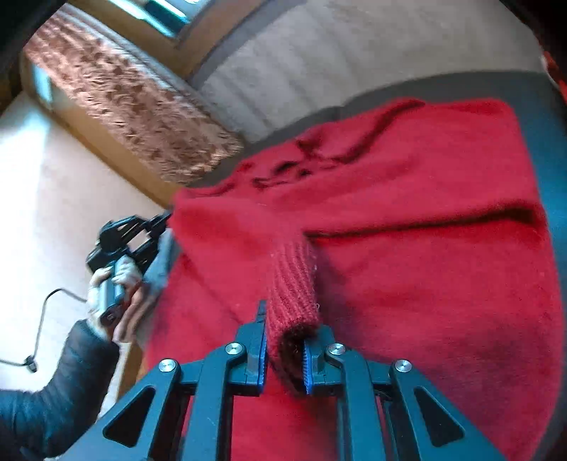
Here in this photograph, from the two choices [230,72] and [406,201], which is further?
[230,72]

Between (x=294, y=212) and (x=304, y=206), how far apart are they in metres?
0.012

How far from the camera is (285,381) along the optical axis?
3.73 inches

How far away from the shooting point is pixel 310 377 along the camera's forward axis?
69 mm

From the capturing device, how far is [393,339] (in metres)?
0.108

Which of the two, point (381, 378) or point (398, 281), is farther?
point (398, 281)

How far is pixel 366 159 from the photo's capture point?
191 millimetres

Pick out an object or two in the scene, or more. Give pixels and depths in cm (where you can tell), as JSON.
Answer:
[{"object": "cable", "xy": [31, 362]}, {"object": "red knit sweater", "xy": [425, 248], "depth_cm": 12.4}]

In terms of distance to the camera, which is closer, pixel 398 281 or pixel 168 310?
pixel 398 281

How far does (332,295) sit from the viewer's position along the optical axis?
0.148 metres

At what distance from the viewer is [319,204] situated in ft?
0.674

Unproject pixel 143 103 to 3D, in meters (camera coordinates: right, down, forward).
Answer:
(-0.462, -0.468, 0.487)

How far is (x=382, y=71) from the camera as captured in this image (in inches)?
14.16

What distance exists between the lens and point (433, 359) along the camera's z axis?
3.41 inches

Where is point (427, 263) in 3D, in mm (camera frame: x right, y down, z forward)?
(92, 11, 118)

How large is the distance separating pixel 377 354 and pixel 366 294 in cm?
4.1

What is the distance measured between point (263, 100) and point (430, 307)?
69.9 centimetres

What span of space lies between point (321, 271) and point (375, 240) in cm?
4.7
